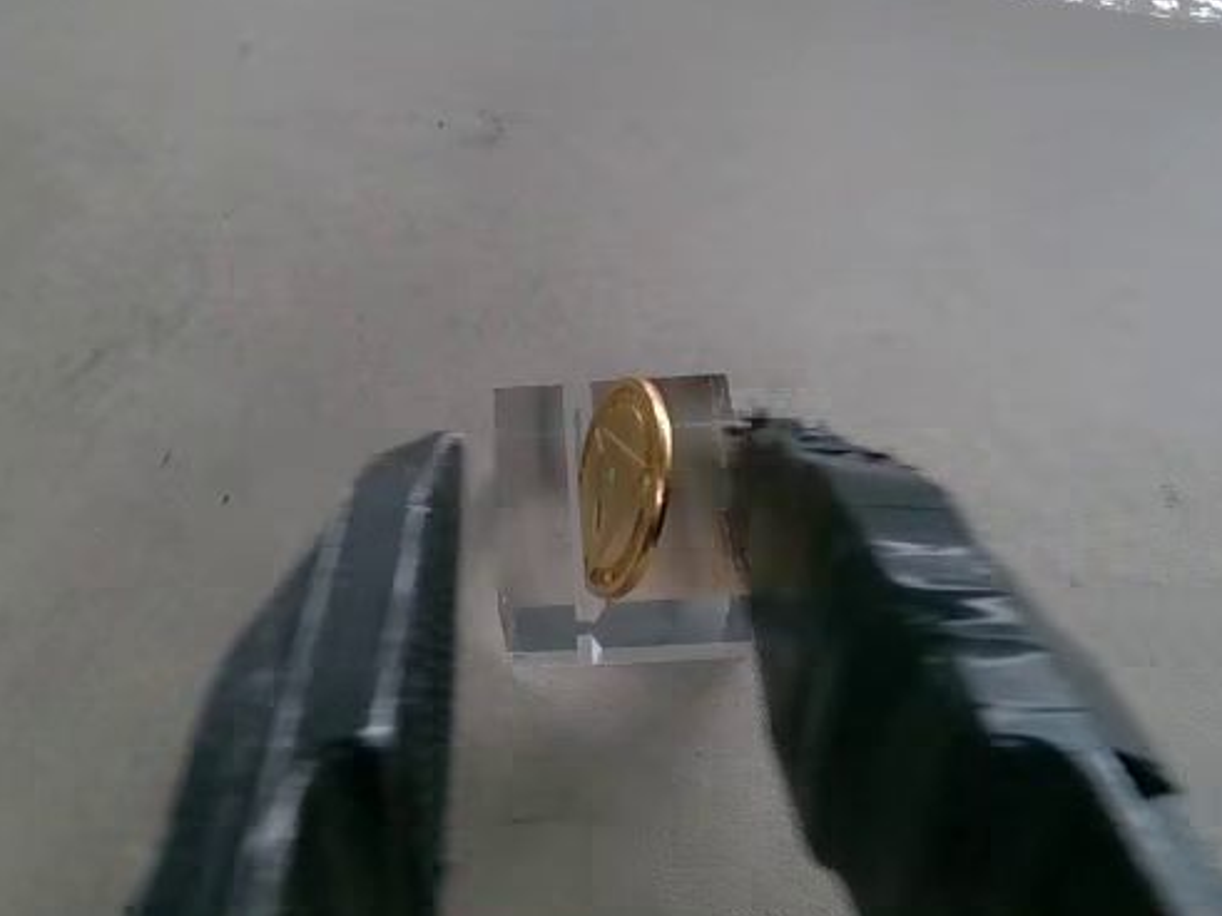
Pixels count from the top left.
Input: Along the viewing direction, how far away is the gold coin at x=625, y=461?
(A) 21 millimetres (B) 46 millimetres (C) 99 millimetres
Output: C
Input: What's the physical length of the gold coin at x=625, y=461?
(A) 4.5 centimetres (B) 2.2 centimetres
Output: B
